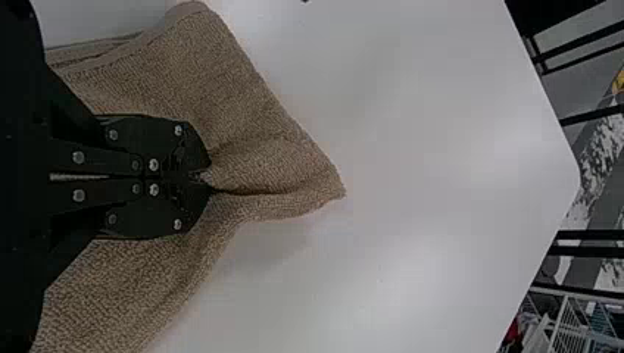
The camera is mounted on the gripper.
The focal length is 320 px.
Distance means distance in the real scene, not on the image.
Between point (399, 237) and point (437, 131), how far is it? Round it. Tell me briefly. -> Estimated: 13 centimetres.
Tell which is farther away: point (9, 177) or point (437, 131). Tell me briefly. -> Probably point (437, 131).
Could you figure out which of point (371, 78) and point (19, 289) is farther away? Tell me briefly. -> I'd go with point (371, 78).
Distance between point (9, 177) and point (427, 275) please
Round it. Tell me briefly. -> The distance is about 32 centimetres.
